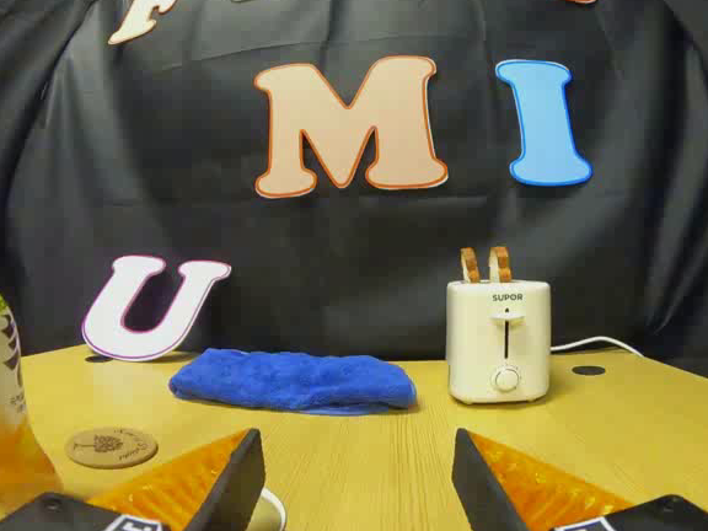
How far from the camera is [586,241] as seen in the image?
64.9cm

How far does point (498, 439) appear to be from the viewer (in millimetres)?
342

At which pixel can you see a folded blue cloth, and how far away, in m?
(293,380), 0.501 m

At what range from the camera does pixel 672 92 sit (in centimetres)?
56.2

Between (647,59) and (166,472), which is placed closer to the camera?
(166,472)

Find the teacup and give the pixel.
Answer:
(261, 527)

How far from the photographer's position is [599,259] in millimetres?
645

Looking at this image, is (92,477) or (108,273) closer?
(92,477)

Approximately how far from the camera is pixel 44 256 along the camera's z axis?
0.85 meters

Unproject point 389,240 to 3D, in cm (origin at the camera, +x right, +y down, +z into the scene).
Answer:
(6.7, -5.5, 74.8)

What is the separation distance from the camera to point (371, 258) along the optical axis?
2.486ft

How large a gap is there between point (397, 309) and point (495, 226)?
0.26m

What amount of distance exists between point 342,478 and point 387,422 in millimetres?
137

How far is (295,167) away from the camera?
2.545ft

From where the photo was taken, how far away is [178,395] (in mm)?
480

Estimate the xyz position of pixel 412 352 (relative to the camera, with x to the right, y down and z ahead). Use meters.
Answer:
(0.113, 0.193, 0.746)

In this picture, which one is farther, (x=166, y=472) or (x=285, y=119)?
(x=285, y=119)

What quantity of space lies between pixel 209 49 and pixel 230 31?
0.260ft

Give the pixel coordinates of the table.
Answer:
[688, 429]

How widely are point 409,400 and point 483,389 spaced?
0.09m

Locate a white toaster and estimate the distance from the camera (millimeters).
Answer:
(498, 337), 433 millimeters
